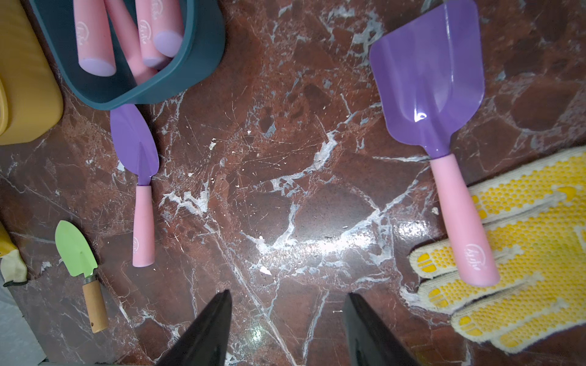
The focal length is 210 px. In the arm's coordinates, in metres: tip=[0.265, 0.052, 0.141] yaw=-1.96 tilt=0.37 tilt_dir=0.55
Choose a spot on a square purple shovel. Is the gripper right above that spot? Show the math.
Square purple shovel: pixel (435, 88)
Spot straight below the gripper: (325, 202)
Error right in the image ≈ 0.082 m
Error up in the image ≈ 0.102 m
Image right, in the arm's axes = (cos(yaw), sin(yaw)) = (cos(-1.96), sin(-1.96)) = (-0.379, -0.925)
Image up, in the arm's axes = (-sin(yaw), cos(yaw)) = (0.925, -0.379)
Move = error right × image right + error up × image up = 0.082 × (-0.379, -0.925) + 0.102 × (0.925, -0.379) = (0.063, -0.115) m
Target = tip + move = (0.265, 0.052) + (0.063, -0.115) = (0.328, -0.063) m
Length of the move = √(0.063² + (-0.115)²) = 0.131 m
Lined up (within 0.02 m)? 0.131 ≥ 0.02, so no
